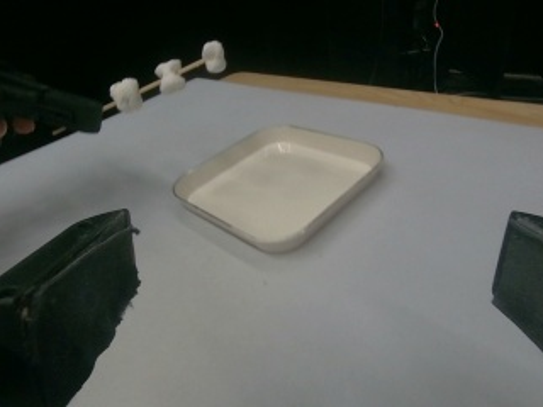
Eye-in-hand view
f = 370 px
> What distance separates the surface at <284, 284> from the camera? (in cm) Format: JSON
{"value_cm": 24.3}
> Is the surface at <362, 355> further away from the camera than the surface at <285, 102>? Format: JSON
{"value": false}
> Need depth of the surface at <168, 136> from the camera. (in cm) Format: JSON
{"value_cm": 48.2}
